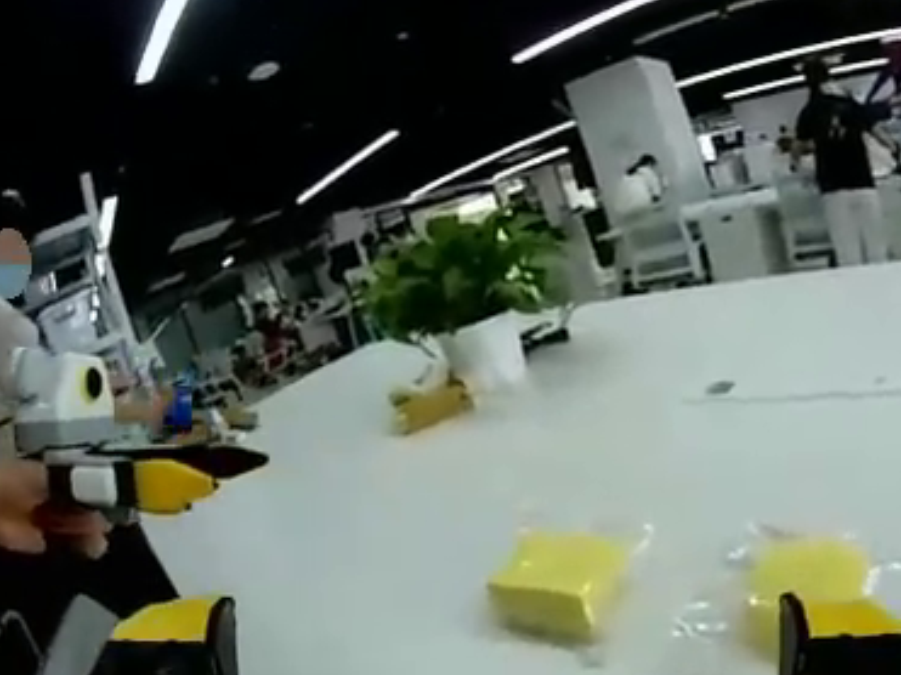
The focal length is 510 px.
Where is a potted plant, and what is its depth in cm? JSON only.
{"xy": [445, 287], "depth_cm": 80.1}
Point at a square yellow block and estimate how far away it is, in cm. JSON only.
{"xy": [559, 586], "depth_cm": 33.0}
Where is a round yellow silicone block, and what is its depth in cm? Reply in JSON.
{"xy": [819, 569], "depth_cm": 25.0}
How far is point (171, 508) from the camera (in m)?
0.23
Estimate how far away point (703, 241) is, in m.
3.04
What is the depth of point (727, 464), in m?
0.46
